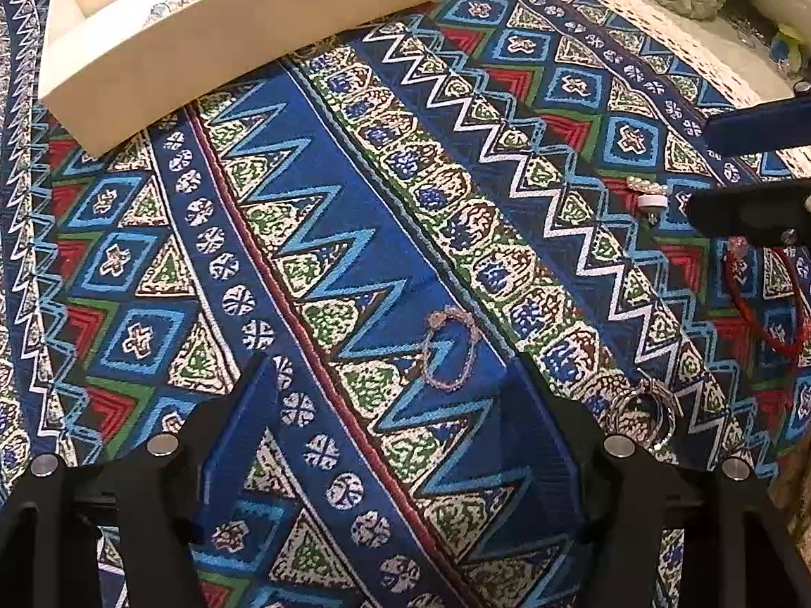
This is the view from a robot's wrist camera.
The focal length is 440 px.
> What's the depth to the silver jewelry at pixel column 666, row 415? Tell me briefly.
11.6 centimeters.
